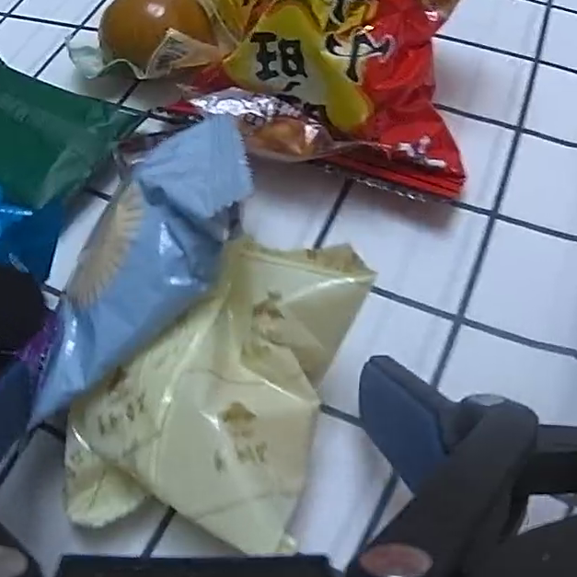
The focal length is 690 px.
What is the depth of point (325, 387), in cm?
17.5
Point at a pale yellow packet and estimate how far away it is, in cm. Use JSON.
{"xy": [208, 421], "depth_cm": 13.4}
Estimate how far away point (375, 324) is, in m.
0.18
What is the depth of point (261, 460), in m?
0.13
